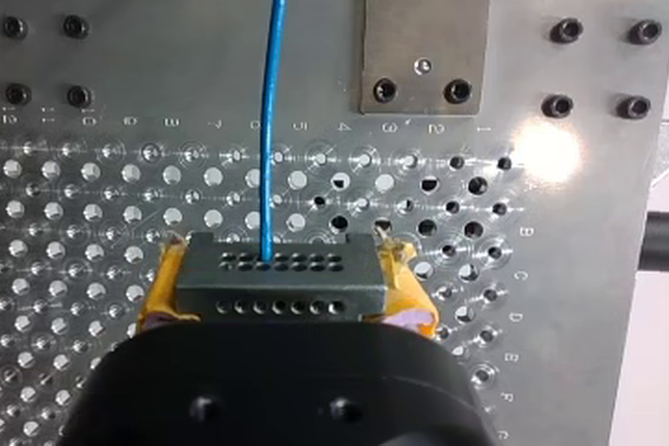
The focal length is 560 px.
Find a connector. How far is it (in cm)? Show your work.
Pixel: (277, 272)
Opposite edges: (177, 276), (383, 276)
Size in the image = 383 - 177 = 206 px
Physical size ≈ 4.2 cm
Distance = focal length · physical size / size in the image = 560 · 4.2 / 206 = 11.4 cm
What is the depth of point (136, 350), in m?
0.083
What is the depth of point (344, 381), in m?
0.077
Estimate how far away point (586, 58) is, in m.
0.241
